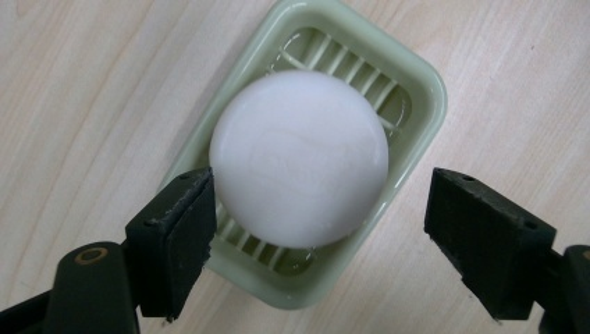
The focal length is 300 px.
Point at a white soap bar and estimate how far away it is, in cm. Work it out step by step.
Pixel: (298, 153)
Opposite edges: (210, 159), (387, 159)
Apparent size = 387 − 210 = 177 px
Real size ≈ 6.2 cm
Distance = focal length × real size / apparent size = 300 × 6.2 / 177 = 10.5 cm
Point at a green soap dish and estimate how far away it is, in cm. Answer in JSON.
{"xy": [313, 36], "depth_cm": 14.1}
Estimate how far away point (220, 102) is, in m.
0.124
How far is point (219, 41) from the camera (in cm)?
15.1
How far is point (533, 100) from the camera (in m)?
0.157
